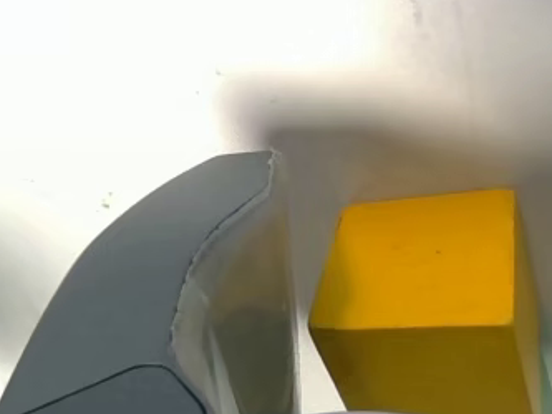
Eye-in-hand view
**Question:** Could you estimate how far the small yellow cube seen at (423, 269) is from the camera? Not visible? Then just say "can't see it".
**Answer:** 13 cm.

**Question:** Depth estimate for pixel (229, 146), please.
**Answer:** 16 cm.

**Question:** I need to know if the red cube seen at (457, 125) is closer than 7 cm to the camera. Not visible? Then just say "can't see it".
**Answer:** can't see it

